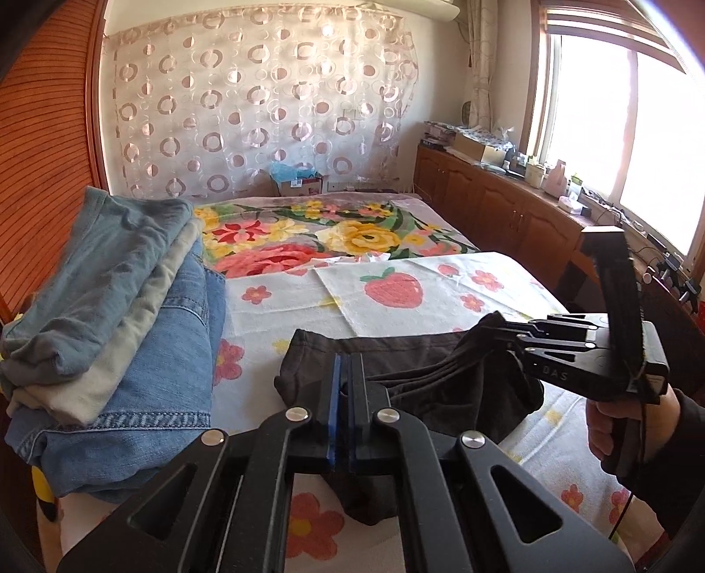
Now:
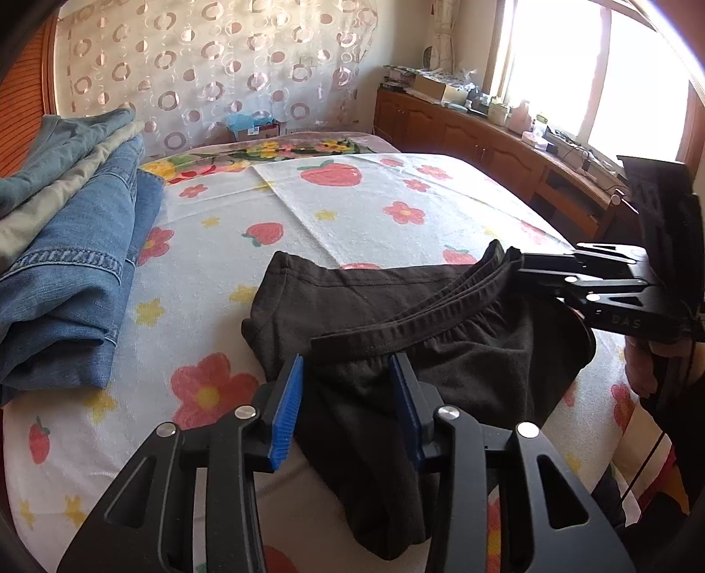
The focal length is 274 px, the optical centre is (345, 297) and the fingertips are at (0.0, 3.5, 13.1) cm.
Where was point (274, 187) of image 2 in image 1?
[340, 306]
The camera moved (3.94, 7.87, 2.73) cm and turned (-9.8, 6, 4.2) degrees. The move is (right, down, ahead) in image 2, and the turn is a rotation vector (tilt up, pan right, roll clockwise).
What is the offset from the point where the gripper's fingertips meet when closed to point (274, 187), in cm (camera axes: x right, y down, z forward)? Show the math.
Same point in image 1: (340, 306)
Lens distortion: too large to triangulate
Estimated depth ≈ 27.5 cm
Right of the camera ≈ -7.8 cm
Down from the camera ≈ -11.9 cm
From the fingertips = (right, down, depth) - fingertips = (-7.8, -11.9, 27.5) - (0.0, 3.5, 13.1) = (-7.8, -15.4, 14.4) cm
Between the fingers? no
